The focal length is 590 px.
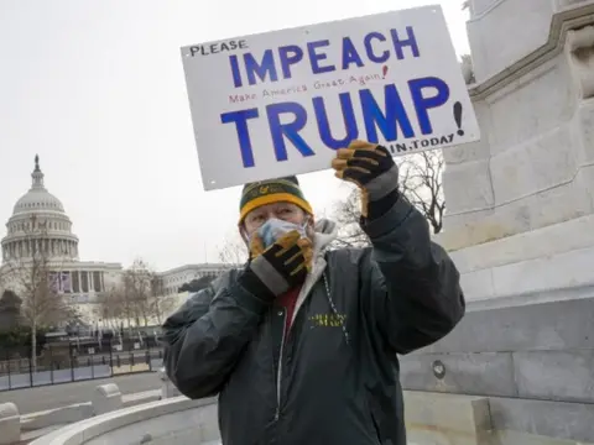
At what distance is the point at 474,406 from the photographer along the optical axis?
4.15 metres

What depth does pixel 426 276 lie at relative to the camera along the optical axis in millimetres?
1788

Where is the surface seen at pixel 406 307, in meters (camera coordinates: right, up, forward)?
(0.34, -0.26, 1.85)

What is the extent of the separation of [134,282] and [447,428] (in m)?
70.6

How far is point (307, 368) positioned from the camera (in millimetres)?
1869

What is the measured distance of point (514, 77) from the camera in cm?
609

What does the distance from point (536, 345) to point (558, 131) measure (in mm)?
2442

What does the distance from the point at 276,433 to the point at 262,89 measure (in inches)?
62.3

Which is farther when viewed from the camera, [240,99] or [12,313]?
[12,313]

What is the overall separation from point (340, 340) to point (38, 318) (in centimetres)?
4759

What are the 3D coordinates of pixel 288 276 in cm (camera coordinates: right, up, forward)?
(-3, -18, 198)

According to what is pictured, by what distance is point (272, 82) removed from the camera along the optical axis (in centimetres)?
278

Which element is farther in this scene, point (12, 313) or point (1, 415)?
point (12, 313)

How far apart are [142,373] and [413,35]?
27.1 meters

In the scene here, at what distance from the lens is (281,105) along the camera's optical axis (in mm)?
2728

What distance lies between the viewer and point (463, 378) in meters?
4.55

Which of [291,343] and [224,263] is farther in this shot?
[224,263]

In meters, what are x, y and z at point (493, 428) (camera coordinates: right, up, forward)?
(1.37, -1.44, 4.15)

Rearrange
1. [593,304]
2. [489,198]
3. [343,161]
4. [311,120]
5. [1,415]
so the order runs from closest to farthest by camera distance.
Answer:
[343,161] < [311,120] < [593,304] < [489,198] < [1,415]

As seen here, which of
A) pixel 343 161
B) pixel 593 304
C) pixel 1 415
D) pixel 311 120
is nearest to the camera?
pixel 343 161

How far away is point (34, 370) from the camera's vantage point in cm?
3089

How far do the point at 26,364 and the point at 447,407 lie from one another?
3514cm

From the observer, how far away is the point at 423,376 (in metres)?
5.00
